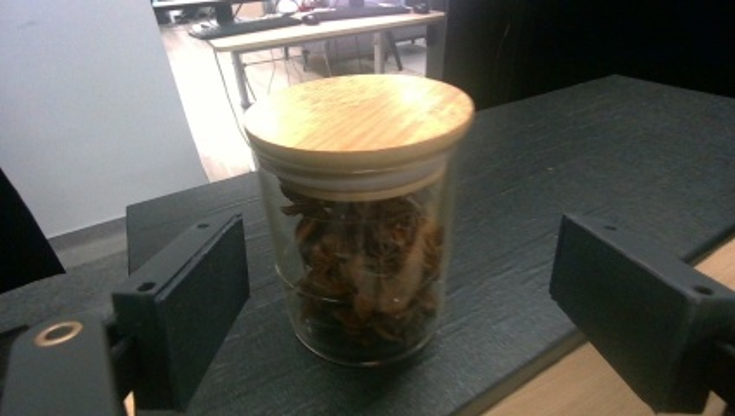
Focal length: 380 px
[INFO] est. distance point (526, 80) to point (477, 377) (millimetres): 1682
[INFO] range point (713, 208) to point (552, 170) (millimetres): 84
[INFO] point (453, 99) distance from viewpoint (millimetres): 111
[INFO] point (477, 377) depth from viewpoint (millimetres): 130
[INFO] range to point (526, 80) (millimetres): 1572
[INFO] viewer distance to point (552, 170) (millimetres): 246
